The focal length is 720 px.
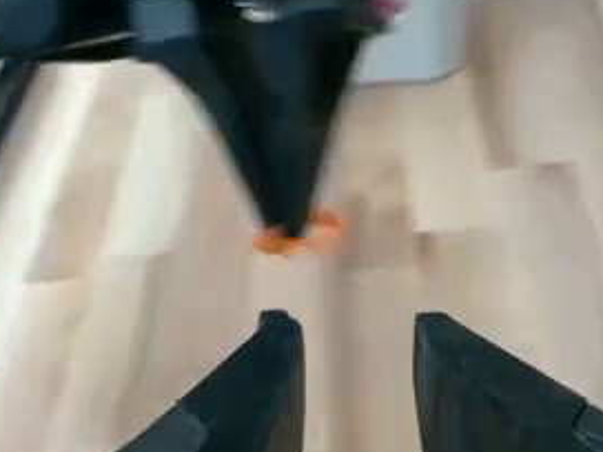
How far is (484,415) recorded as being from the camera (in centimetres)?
7.6

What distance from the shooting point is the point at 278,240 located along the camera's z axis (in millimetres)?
245

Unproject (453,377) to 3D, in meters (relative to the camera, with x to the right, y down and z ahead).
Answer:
(0.018, 0.018, 0.085)

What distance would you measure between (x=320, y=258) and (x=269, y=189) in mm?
150

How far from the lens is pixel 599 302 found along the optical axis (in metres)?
0.34

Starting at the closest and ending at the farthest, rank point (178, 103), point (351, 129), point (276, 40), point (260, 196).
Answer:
point (276, 40), point (260, 196), point (351, 129), point (178, 103)

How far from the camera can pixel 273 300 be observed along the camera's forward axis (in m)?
0.37

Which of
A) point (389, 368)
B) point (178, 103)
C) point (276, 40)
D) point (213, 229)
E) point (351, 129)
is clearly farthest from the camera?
point (178, 103)

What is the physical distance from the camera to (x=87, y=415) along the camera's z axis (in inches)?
13.41

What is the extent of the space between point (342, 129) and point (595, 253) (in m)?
0.17

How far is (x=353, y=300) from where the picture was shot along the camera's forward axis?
363 mm

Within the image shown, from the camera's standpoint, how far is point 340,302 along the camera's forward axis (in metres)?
0.36

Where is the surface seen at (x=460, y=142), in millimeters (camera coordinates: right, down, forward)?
(94, -49, 425)

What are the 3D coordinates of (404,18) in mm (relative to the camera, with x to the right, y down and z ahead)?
(62, -125, 432)

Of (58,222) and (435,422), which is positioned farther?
(58,222)

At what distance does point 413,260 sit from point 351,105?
135 millimetres

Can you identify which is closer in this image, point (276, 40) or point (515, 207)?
point (276, 40)

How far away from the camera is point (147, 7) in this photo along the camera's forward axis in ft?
0.73

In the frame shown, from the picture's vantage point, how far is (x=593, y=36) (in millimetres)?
474

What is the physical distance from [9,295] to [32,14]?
0.21 metres

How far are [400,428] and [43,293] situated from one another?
0.21 m

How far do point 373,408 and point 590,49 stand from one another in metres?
0.29

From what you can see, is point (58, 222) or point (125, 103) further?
point (125, 103)
